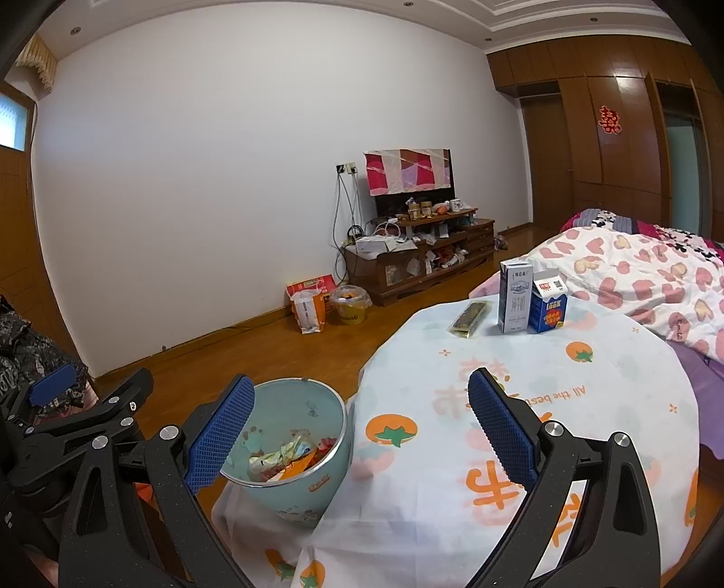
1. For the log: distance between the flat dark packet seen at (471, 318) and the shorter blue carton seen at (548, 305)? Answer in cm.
The real-world distance between the flat dark packet seen at (471, 318) and the shorter blue carton seen at (548, 305) is approximately 15.7 cm.
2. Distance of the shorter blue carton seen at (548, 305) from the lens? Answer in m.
The camera sees the shorter blue carton seen at (548, 305) at a depth of 0.433 m.
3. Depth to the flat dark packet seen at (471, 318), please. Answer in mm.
The camera sees the flat dark packet seen at (471, 318) at a depth of 514 mm.
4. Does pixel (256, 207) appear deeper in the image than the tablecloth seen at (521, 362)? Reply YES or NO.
YES
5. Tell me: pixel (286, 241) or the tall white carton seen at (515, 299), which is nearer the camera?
Of pixel (286, 241) and the tall white carton seen at (515, 299), the shallower in depth is the tall white carton seen at (515, 299).
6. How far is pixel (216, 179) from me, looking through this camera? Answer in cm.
The distance from the camera to pixel (216, 179) is 166.8 cm.
